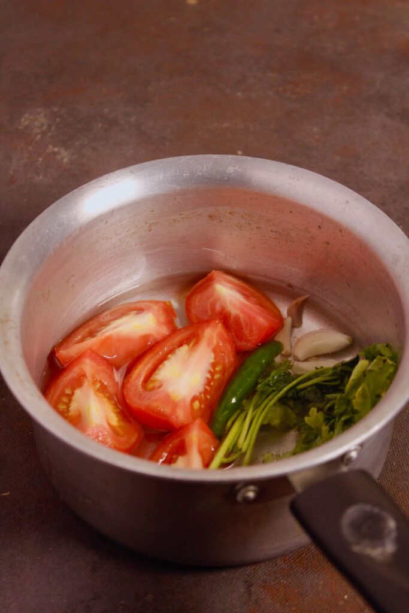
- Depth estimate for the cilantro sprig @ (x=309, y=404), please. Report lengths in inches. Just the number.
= 17.9
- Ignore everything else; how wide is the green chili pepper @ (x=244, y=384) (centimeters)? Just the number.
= 1.0
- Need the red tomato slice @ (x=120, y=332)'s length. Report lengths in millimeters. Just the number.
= 56
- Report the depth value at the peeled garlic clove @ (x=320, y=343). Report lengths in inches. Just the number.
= 19.1
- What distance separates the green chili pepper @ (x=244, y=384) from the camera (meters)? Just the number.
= 0.460
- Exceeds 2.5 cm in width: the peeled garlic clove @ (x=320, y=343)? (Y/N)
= N
